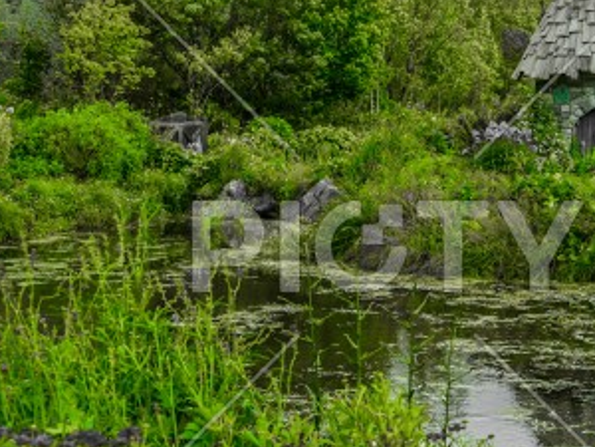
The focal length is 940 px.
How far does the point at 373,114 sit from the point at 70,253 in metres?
15.6

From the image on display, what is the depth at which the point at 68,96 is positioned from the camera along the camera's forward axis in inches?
974

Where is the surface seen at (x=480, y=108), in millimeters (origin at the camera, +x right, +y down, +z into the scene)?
(3964, -2487, 20175)

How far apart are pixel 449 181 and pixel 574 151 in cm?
375

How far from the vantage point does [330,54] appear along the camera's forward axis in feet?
87.3

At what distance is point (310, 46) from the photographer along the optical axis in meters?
26.7

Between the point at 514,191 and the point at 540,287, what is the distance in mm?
1762

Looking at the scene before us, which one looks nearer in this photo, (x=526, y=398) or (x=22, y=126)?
(x=526, y=398)

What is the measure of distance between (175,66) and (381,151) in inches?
506

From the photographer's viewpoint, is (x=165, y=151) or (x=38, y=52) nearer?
(x=165, y=151)

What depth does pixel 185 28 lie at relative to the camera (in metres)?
26.0

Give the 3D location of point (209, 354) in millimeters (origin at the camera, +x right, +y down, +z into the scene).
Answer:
(-381, 572, 4159)

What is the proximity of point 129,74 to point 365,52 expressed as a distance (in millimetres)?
7029

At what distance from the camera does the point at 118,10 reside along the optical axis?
23350mm

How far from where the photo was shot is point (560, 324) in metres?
8.02

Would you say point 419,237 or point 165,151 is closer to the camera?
point 419,237

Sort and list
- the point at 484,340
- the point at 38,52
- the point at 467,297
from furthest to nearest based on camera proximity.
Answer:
the point at 38,52 > the point at 467,297 > the point at 484,340

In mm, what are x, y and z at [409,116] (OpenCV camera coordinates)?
(2593, -2469, 21687)

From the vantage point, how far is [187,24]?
26023mm

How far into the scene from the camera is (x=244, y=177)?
54.1 feet

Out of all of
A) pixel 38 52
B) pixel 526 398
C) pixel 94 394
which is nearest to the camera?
pixel 94 394

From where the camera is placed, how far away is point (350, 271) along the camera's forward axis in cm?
1126

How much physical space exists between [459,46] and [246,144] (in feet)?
30.0
